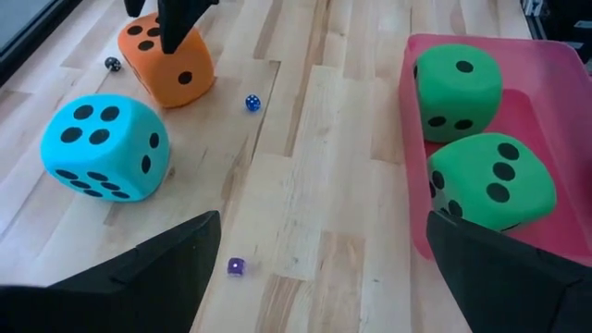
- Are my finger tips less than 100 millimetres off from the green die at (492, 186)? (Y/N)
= N
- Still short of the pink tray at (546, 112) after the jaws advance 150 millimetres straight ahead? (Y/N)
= Y
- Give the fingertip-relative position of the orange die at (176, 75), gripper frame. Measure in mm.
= left: 149; up: 40; forward: 256
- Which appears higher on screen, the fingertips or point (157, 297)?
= the fingertips
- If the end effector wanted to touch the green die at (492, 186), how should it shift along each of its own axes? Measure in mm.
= right: 139; down: 35; forward: 114
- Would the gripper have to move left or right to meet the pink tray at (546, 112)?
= right
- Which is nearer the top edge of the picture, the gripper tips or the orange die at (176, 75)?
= the orange die at (176, 75)
